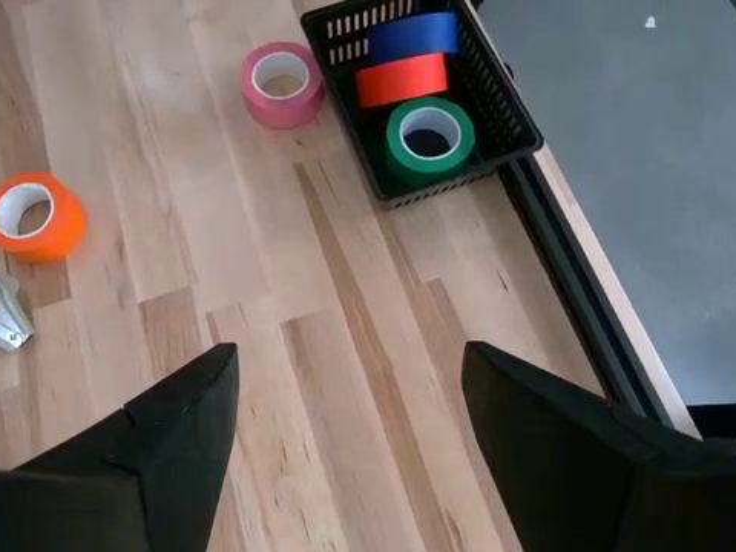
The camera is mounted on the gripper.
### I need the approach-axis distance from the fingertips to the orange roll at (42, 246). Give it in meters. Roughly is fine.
It's 0.23 meters.

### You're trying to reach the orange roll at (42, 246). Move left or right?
Left for the orange roll at (42, 246).

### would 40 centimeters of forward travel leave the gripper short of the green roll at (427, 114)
no

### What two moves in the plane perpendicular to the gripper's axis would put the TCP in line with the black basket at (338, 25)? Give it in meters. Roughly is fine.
Move 0.01 meters right and 0.10 meters up.

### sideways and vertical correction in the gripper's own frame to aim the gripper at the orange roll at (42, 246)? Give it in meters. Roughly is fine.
The gripper should go 0.19 meters left and 0.04 meters down.

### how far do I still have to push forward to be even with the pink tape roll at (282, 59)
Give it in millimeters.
Estimated 317 millimeters.

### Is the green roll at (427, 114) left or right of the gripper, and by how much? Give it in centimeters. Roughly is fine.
7 centimeters right, more or less.

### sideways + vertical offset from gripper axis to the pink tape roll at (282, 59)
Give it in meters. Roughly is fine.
Go 0.03 meters left and 0.08 meters up.

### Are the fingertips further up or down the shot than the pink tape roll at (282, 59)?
The fingertips are further down in the shot.

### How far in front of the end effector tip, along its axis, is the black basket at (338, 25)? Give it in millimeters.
Roughly 306 millimeters ahead of the tips.

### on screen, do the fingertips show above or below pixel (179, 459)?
In the frame, the fingertips are above pixel (179, 459).

